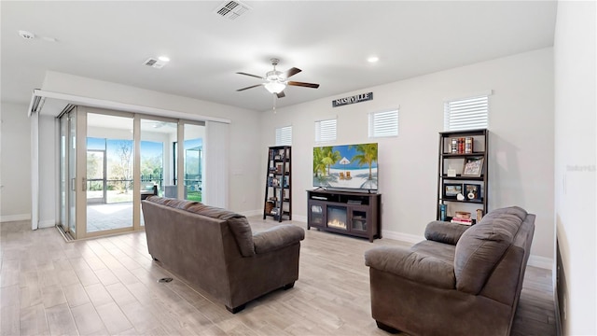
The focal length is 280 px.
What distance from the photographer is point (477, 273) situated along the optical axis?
173 cm

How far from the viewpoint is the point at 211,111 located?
659cm

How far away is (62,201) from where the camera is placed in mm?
6031

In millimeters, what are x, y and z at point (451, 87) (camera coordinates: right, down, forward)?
(2433, -1287, 4402)

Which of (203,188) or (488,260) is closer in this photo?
(488,260)

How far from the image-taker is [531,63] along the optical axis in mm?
3719

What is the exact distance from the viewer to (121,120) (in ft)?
18.1

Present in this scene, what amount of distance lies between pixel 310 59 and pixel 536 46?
2.95 metres

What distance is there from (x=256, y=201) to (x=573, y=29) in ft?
22.7

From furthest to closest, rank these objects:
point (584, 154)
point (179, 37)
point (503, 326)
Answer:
point (179, 37) > point (503, 326) > point (584, 154)

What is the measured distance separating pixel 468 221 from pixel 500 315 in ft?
8.36

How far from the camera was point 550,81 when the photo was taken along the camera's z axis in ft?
11.8

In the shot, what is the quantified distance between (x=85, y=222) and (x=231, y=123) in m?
3.65

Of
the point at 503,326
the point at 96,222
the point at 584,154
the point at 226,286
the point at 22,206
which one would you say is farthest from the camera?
the point at 22,206

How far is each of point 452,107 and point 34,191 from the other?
800 cm

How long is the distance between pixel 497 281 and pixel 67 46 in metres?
5.14

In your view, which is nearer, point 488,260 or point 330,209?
point 488,260

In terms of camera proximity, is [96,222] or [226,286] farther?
[96,222]

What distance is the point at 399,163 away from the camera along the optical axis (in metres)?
5.00

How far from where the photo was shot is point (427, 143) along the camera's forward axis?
465 cm

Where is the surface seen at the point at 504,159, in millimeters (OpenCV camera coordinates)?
(2929, -126, 3930)

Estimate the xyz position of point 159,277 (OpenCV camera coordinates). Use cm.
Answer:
(-165, 129, 326)

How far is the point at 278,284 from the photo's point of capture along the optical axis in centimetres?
280
